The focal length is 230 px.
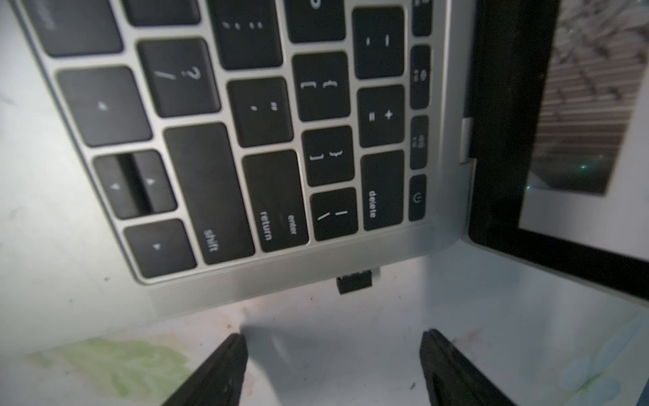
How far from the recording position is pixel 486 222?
89 mm

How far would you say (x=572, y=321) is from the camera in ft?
0.518

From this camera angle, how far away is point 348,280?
9.6cm

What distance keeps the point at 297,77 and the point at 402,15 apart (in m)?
0.037

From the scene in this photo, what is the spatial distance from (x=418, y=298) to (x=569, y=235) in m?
0.064

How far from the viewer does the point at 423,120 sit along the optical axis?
0.267ft

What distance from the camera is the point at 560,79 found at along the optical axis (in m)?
0.066

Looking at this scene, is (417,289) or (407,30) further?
(417,289)

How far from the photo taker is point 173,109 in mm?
63

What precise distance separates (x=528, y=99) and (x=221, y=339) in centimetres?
13.9

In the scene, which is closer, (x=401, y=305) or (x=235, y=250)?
(x=235, y=250)

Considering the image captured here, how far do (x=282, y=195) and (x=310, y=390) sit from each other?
10.1cm

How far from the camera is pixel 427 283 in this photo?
114 millimetres

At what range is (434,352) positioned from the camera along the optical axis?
0.271 feet

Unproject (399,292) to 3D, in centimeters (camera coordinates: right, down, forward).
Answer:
(3.5, 3.8, 11.2)

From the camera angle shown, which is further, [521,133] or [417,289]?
[417,289]

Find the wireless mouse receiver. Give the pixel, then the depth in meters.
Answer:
(354,279), 0.097 meters

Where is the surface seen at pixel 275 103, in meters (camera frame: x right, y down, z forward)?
(-0.016, -0.030, 0.069)
